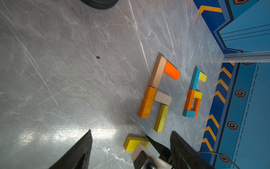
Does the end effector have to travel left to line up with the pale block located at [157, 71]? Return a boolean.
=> False
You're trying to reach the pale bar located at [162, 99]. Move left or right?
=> Right
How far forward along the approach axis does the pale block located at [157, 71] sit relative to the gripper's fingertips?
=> 19.8 centimetres
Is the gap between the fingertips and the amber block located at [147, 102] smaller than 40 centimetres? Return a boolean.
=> True
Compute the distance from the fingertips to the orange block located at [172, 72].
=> 27.0 centimetres
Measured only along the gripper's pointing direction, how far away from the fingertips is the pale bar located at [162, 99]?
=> 19.0 centimetres
